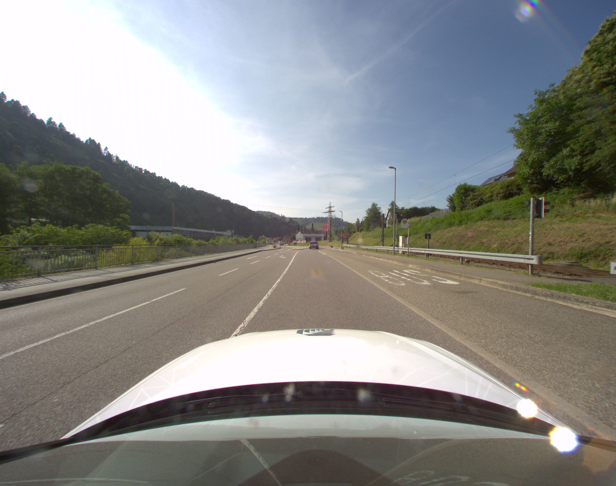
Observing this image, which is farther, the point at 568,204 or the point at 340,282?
the point at 568,204

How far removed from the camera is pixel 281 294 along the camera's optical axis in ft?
22.1

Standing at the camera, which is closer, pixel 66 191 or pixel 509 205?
pixel 509 205

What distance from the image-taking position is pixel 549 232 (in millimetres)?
17413

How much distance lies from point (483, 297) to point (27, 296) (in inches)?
486

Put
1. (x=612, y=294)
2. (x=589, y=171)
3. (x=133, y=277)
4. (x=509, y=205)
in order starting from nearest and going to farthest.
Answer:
(x=612, y=294) < (x=133, y=277) < (x=589, y=171) < (x=509, y=205)

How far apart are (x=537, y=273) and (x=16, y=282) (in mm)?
18777

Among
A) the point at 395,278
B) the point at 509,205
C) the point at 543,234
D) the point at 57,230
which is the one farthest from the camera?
the point at 57,230

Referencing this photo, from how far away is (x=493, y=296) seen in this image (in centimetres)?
595

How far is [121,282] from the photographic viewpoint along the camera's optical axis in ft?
31.0

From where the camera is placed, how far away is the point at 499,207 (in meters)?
28.0

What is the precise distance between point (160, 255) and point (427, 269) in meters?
17.6

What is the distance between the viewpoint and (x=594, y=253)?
1355 centimetres

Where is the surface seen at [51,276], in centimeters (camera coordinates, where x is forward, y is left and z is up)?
(917, 1039, -137)

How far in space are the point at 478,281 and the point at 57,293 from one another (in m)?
13.6

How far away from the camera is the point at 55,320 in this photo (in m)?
4.76

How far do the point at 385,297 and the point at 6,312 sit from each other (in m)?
9.15

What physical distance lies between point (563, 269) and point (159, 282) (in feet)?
60.3

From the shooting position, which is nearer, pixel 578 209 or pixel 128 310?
pixel 128 310

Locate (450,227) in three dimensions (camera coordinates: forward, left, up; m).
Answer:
(35.01, -21.05, 2.17)

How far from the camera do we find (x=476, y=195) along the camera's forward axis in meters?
35.7

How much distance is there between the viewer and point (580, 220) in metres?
16.9

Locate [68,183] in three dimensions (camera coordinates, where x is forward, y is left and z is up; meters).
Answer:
(68.89, 72.81, 17.14)
